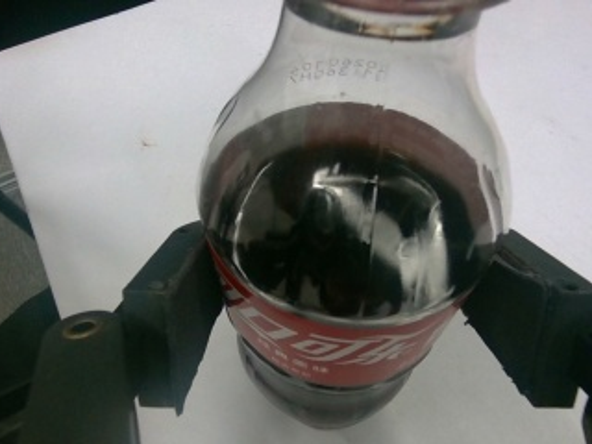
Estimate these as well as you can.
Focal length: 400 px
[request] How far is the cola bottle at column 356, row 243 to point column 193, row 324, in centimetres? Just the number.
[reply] 3.8
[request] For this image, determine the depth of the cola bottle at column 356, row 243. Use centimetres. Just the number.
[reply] 6.5
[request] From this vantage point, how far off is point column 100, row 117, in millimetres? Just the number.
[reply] 302
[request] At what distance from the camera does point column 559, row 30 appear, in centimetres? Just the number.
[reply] 32.3
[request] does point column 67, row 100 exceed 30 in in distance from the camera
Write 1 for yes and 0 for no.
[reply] 0
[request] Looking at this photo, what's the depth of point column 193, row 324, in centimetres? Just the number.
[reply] 8.1
